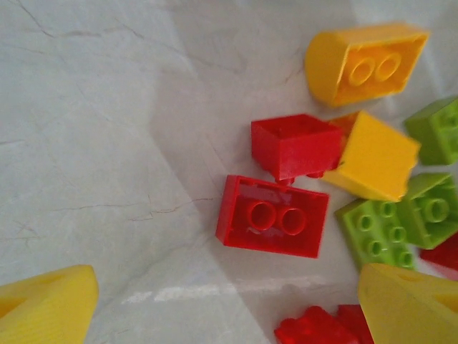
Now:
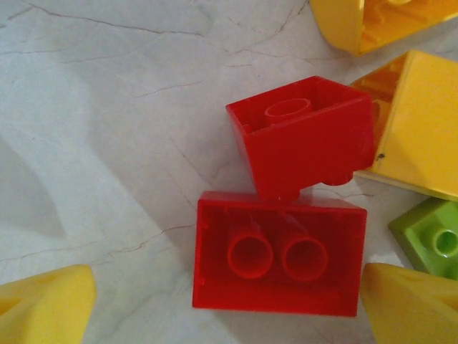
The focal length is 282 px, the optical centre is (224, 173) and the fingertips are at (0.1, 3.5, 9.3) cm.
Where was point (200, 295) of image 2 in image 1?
[229, 237]
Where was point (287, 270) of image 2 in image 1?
[282, 227]
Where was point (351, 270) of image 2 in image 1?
[317, 230]
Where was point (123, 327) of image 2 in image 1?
[151, 269]
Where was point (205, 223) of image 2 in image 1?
[238, 191]
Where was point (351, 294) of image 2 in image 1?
[316, 244]
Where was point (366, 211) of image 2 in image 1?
[328, 196]
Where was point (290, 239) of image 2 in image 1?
[285, 208]
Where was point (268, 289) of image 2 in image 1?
[266, 240]
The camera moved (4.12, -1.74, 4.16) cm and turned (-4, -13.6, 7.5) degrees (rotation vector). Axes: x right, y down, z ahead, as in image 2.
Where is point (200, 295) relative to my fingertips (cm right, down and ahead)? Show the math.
Same point in image 1: (229, 237)
Lens distortion: small
With the camera's turn undone = (229, 237) rotated by (4, 13.6, -7.5) degrees = (304, 213)
Shift in x = 304 - 200 = 104 px
Pixels from centre = 304 - 224 = 80 px
Depth = (focal length * move right - pixels from centre * move ahead) / shift = (282 * 4.12 - 80 * 4.16) / 104 = (1161.84 - 332.8) / 104 = 829.04 / 104 = 8.0 cm
Right of the camera = (x - centre x) * depth / focal length = (200 - 224) * 8.0 / 282 = -0.7 cm
Down from the camera = (y - centre y) * depth / focal length = (295 - 173) * 8.0 / 282 = 3.5 cm
Offset = (right, down, depth) - fingertips = (-0.7, 3.5, 8.0) - (0.1, 3.5, 9.3) = (-0.8, 0.0, -1.3) cm
Would the fingertips close on that exact spot? yes
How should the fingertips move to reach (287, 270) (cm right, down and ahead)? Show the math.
Same point in image 1: (282, 227)
Lens distortion: small
With the camera's turn undone = (282, 227) rotated by (4, 13.6, -7.5) degrees = (362, 197)
Shift in x = 362 - 287 = 75 px
Pixels from centre = 362 - 224 = 138 px
Depth = (focal length * move right - pixels from centre * move ahead) / shift = (282 * 4.12 - 138 * 4.16) / 75 = (1161.84 - 574.08) / 75 = 587.76 / 75 = 7.8 cm
Right of the camera = (x - centre x) * depth / focal length = (287 - 224) * 7.8 / 282 = 1.7 cm
Down from the camera = (y - centre y) * depth / focal length = (270 - 173) * 7.8 / 282 = 2.7 cm
Offset = (right, down, depth) - fingertips = (1.7, 2.7, 7.8) - (0.1, 3.5, 9.3) = (1.6, -0.8, -1.5) cm
Would the fingertips close on that exact spot? maybe
